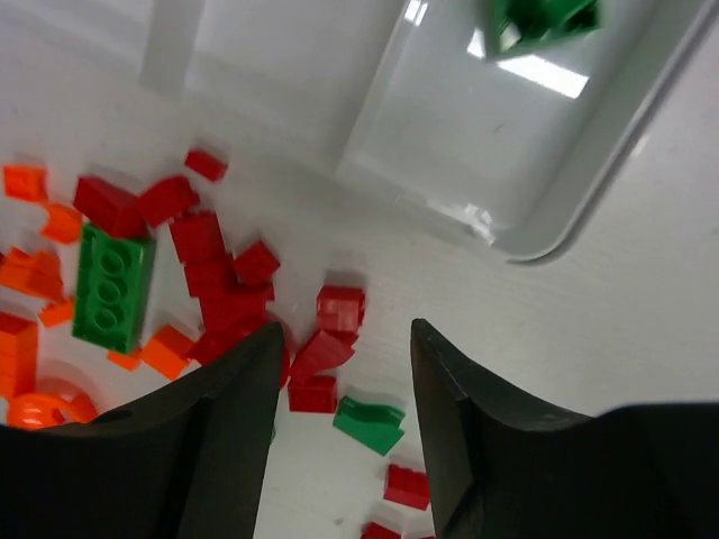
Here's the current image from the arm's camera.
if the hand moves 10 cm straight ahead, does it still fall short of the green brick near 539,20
No
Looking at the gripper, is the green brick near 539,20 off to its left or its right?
Right
